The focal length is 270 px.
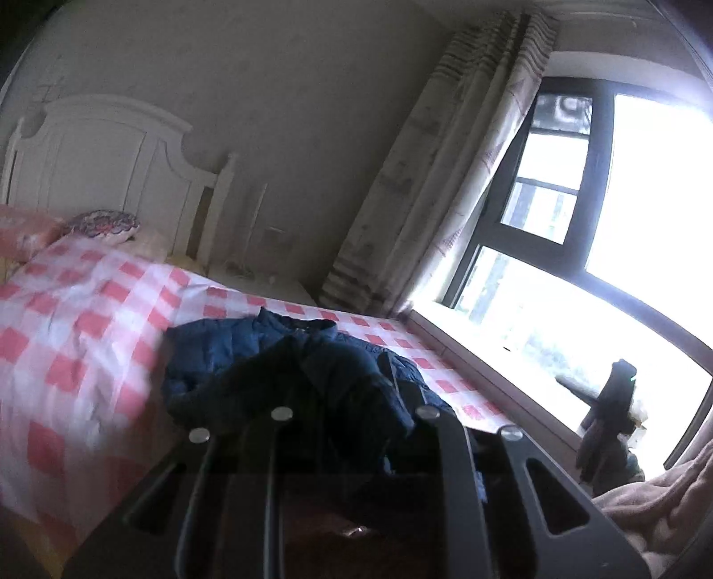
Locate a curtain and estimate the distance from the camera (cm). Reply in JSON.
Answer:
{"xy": [445, 191], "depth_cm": 97.1}

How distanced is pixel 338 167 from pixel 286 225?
42.4 centimetres

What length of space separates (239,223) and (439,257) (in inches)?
37.91

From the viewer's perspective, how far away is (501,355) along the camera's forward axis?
35.53 inches

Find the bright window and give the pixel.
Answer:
(645, 222)

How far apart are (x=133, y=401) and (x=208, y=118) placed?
1.274 metres

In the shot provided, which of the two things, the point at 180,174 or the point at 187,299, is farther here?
the point at 180,174

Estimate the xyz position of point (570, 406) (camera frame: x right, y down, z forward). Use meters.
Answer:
(0.697, 0.358, 0.625)

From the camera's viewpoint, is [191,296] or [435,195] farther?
[435,195]

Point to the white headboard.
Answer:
(103, 169)

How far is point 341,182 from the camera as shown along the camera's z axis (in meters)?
1.426

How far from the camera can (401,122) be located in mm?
1387

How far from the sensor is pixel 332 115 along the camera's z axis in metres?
1.231

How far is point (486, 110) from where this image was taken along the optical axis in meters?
0.867

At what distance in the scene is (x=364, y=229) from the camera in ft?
4.275

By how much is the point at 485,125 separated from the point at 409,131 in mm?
474

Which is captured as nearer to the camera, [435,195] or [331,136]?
[435,195]

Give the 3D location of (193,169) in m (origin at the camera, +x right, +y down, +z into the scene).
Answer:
(-0.749, -0.589, 1.026)

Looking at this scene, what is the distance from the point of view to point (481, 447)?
6.6 centimetres

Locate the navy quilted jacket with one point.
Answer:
(250,351)

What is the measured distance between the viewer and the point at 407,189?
1259 millimetres

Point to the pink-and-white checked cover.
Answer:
(80, 338)
